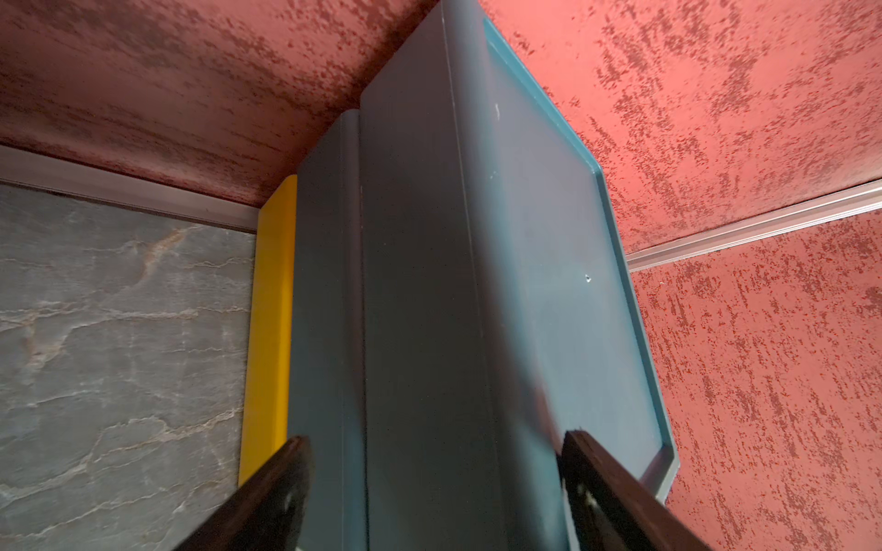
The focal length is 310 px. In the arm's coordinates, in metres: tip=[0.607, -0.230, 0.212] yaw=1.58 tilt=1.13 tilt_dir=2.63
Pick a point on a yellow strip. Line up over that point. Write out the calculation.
Yellow strip: pixel (264, 416)
Spot straight below the gripper: (437, 448)
Error right in the image ≈ -0.002 m
Error up in the image ≈ 0.012 m
Image right, in the arm's axes = (cos(yaw), sin(yaw)) = (cos(1.58), sin(1.58)) = (-0.009, 1.000)
Image up, in the arm's axes = (-sin(yaw), cos(yaw)) = (-1.000, -0.009)
Move = error right · image right + error up · image up = -0.002 · (-0.009, 1.000) + 0.012 · (-1.000, -0.009) = (-0.012, -0.002) m
Goal = tip + move = (0.607, -0.230) + (-0.012, -0.002) = (0.595, -0.232) m
Distance to move = √((-0.012)² + (-0.002)²) = 0.012 m
Lined up before the move (within 0.02 m)? 0.012 < 0.02, so yes
